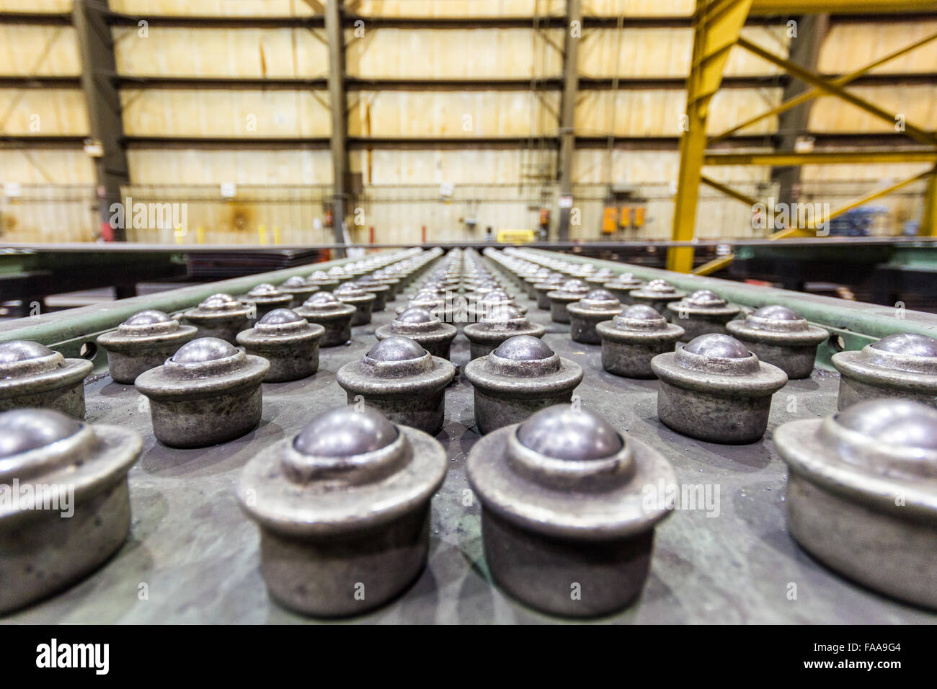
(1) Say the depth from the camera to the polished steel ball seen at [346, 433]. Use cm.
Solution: Close to 12.5 cm.
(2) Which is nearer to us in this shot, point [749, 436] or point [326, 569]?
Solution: It's point [326, 569].
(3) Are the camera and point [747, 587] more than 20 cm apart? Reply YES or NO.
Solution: NO.
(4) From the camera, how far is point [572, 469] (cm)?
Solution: Around 12.1 cm.
